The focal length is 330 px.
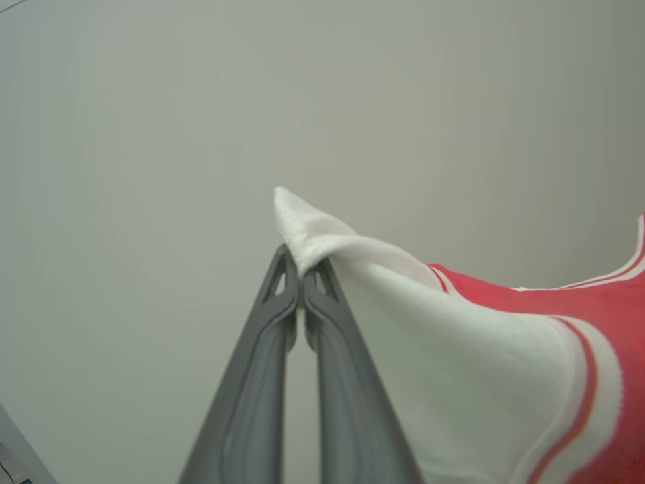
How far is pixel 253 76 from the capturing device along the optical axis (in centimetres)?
39.4

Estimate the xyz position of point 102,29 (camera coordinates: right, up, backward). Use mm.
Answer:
(-248, 241, -332)

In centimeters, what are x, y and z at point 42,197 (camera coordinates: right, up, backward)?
(-31.9, 5.0, -33.5)

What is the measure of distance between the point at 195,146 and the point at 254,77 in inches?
4.46

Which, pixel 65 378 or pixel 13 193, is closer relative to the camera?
pixel 13 193

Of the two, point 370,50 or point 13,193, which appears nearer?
point 13,193

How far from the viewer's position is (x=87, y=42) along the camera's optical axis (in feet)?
1.081

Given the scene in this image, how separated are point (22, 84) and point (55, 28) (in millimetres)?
73

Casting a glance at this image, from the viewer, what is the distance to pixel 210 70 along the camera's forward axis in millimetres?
379

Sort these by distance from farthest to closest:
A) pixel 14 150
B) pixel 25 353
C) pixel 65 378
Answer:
pixel 65 378 → pixel 25 353 → pixel 14 150

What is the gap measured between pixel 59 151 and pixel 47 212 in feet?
0.233

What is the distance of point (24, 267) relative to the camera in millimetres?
334

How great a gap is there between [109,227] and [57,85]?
0.170 meters

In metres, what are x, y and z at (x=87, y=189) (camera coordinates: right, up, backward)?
(-0.274, 0.061, -0.351)

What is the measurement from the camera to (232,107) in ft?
1.289

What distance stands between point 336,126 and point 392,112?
8.0 centimetres

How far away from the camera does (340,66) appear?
1.365ft

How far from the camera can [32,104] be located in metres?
0.321

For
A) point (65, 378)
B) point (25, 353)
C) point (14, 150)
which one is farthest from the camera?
point (65, 378)

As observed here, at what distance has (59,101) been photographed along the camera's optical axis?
330 millimetres

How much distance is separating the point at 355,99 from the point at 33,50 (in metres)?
0.381

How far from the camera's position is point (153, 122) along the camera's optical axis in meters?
0.367
